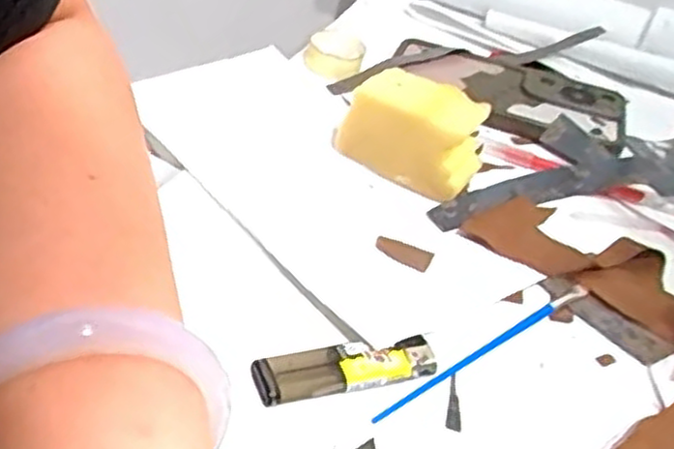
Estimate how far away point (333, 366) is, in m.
0.330
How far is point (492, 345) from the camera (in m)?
0.355
